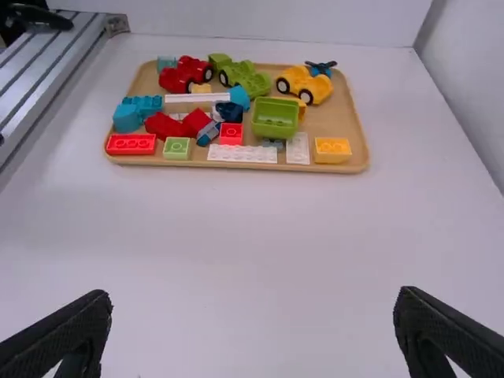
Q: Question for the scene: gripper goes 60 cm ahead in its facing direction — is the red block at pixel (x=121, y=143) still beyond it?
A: No
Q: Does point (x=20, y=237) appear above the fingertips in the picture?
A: Yes.
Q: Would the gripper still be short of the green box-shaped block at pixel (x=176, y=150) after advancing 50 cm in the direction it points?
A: No
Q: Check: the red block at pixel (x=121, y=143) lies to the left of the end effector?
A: Yes
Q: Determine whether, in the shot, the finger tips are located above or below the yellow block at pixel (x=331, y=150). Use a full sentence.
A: In the shot, the finger tips are below the yellow block at pixel (x=331, y=150).
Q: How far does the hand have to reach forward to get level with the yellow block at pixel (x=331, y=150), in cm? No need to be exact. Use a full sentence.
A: Looking down the gripper's axis, the fingertips are behind the yellow block at pixel (x=331, y=150) by 35 cm.
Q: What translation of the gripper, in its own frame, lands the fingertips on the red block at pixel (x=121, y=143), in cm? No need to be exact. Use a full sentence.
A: In the end effector's frame, the offset from the fingertips to the red block at pixel (x=121, y=143) is 19 cm left, 6 cm down and 35 cm forward.
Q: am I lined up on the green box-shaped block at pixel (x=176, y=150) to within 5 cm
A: No
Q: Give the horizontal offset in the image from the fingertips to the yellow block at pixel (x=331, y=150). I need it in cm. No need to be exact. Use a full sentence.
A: The horizontal offset in the image from the tool tip to the yellow block at pixel (x=331, y=150) is 11 cm right.
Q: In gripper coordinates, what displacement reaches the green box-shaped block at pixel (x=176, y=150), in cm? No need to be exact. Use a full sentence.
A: In the tool frame, the offset from the fingertips to the green box-shaped block at pixel (x=176, y=150) is 10 cm left, 6 cm down and 32 cm forward.
